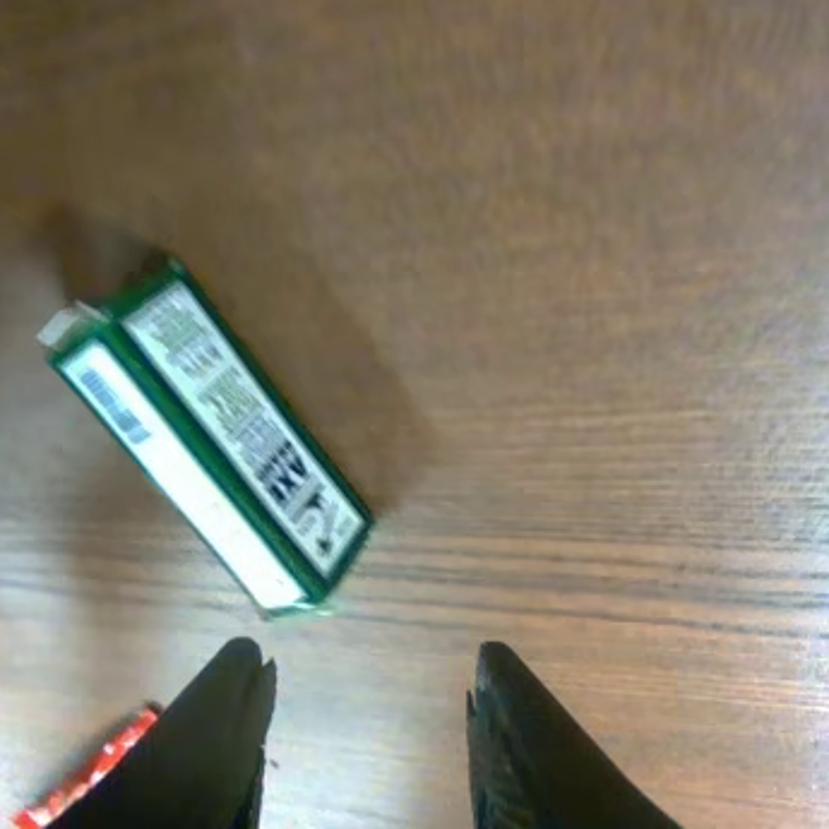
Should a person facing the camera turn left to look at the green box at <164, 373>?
No.

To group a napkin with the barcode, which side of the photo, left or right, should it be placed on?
Left.

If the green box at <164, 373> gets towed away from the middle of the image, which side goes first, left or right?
Left.

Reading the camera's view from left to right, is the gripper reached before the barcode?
No.

